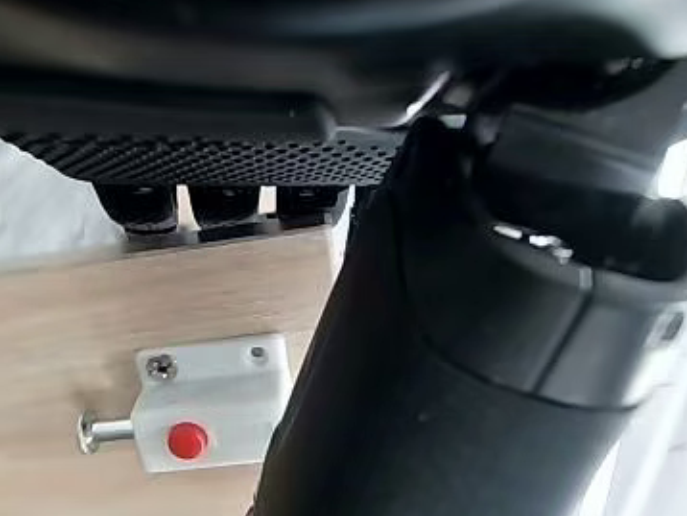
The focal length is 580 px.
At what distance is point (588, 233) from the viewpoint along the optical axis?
0.059m

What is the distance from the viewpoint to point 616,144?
0.191 feet

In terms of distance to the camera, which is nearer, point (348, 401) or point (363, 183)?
point (348, 401)

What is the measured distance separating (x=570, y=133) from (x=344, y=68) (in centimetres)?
2.2

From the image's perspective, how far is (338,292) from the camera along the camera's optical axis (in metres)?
0.062

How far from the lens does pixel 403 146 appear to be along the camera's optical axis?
0.203ft

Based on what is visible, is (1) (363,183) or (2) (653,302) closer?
(2) (653,302)

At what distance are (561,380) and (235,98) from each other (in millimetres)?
39

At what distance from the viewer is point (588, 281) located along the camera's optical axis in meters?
0.051

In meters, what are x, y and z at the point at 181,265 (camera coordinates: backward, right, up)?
(-0.164, -0.047, -0.002)

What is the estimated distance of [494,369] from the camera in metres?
0.052

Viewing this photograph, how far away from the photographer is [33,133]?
0.204ft

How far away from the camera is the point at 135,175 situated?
8.9 centimetres

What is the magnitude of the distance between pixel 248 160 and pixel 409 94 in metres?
0.037

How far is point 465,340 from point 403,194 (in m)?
0.015

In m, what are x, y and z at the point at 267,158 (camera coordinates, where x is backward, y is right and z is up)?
(-0.087, -0.011, 0.015)

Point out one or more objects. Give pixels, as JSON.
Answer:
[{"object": "white latch", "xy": [206, 407]}]
